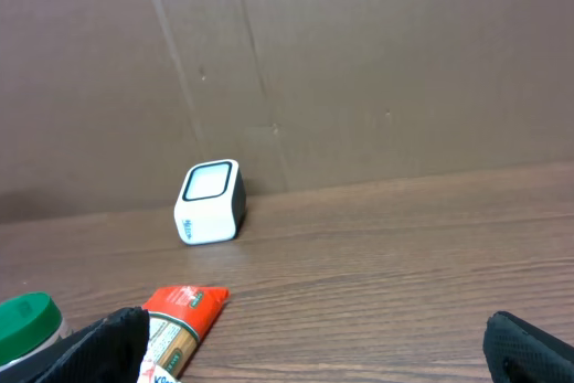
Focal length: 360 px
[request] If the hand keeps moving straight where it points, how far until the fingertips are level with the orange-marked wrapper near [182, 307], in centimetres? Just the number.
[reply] 20.6
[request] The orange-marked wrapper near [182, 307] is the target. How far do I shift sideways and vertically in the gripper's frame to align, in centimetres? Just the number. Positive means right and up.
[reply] [-13.5, -17.7]
